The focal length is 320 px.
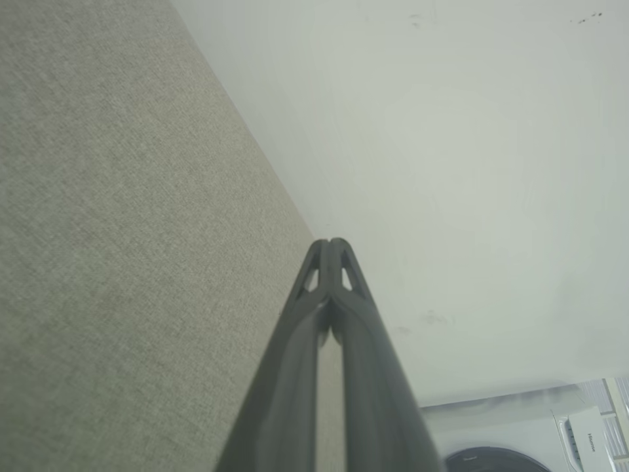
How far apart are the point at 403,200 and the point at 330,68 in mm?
293

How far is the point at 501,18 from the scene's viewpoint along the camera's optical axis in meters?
0.450

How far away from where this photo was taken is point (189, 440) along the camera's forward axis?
18.3cm

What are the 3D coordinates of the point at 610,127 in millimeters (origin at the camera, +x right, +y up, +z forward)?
(534, 196, 516)

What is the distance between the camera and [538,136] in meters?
0.545

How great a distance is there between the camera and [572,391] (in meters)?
0.943

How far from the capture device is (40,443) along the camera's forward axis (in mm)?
128

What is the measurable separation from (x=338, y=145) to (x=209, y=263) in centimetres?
43.2

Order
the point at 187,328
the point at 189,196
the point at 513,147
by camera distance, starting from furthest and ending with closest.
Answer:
the point at 513,147
the point at 189,196
the point at 187,328

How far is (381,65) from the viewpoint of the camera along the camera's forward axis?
51.5 cm

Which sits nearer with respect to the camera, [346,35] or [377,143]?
[346,35]

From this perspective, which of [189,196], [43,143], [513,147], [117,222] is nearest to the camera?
[43,143]

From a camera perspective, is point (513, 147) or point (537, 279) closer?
point (513, 147)

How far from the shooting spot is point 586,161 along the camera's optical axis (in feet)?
1.828

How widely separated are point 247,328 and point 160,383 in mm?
81

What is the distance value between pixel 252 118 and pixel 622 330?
1.080 metres

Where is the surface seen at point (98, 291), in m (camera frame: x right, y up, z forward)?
(-0.104, -0.027, 0.163)

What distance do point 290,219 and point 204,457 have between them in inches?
10.08

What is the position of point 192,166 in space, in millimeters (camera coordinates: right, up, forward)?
(-93, 54, 255)

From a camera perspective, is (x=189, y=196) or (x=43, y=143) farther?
(x=189, y=196)

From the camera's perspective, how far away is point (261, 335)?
26.3 centimetres

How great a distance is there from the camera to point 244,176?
326 millimetres

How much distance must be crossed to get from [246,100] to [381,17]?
26.5 centimetres
